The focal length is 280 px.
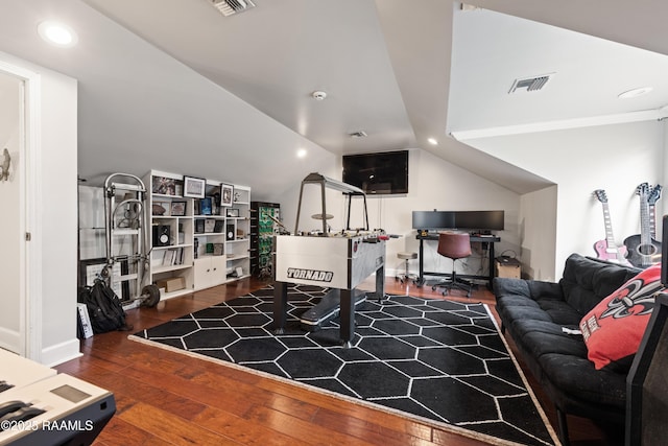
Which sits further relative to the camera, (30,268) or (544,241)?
(544,241)

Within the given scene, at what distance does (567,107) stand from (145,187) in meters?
5.02

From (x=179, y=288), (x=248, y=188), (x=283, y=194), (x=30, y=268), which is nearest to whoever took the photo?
(x=30, y=268)

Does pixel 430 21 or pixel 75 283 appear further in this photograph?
pixel 75 283

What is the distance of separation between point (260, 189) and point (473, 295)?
4.39 meters

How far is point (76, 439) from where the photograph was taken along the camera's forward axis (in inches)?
21.6

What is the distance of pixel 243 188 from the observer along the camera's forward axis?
527cm

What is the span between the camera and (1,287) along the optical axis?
7.56 feet

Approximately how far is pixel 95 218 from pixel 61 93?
6.01 feet

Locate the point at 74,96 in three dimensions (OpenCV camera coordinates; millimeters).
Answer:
(-2111, -1028, 2246)

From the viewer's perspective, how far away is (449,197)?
5.21m

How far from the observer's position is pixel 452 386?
6.23 feet

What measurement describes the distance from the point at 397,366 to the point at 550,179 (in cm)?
287

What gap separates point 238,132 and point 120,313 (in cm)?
253

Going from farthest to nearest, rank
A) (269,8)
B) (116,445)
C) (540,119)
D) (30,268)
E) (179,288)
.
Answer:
(179,288) > (540,119) > (30,268) > (269,8) > (116,445)

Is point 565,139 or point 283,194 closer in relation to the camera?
point 565,139

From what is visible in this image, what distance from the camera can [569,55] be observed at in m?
1.88

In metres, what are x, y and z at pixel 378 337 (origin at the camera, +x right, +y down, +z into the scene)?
(0.43, 1.11, 2.67)

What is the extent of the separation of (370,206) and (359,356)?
3835mm

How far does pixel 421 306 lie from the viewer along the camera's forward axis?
142 inches

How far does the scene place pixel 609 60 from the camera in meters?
1.92

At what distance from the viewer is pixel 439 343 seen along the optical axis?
256 cm

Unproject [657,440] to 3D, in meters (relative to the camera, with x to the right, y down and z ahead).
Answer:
(1.16, 0.78, 0.99)
